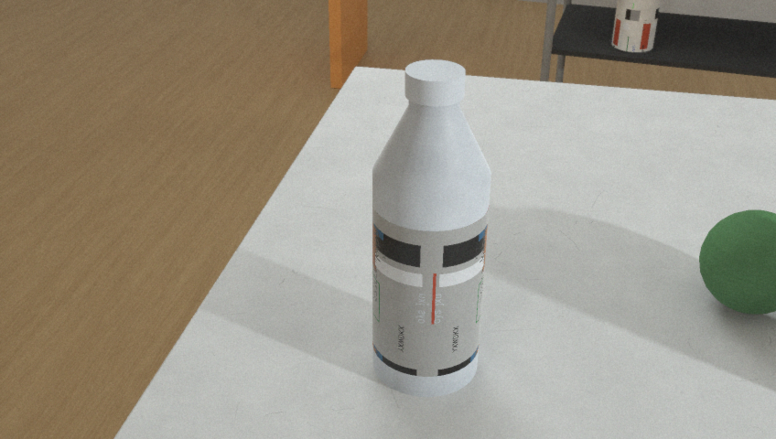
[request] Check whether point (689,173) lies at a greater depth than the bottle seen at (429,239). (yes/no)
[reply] yes
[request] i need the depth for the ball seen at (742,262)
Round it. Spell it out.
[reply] fifty-five centimetres
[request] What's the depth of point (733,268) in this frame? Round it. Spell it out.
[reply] fifty-six centimetres
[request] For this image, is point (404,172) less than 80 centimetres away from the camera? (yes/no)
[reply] yes
